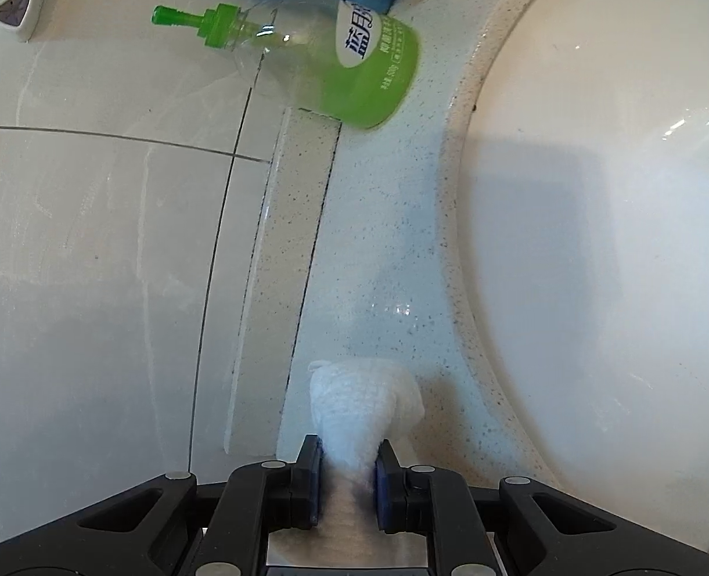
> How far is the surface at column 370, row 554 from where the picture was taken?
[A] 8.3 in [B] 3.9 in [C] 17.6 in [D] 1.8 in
[B] 3.9 in
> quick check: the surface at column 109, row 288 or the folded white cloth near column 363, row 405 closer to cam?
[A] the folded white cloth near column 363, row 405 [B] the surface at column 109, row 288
[A] the folded white cloth near column 363, row 405
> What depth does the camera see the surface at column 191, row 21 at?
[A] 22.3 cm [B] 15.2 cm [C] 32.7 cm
[A] 22.3 cm
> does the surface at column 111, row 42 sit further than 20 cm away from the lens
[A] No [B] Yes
[B] Yes
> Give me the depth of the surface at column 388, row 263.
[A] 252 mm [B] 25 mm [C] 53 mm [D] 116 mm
[A] 252 mm
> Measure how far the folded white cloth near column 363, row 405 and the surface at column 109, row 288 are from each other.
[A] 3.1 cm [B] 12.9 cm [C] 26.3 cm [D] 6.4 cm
[C] 26.3 cm
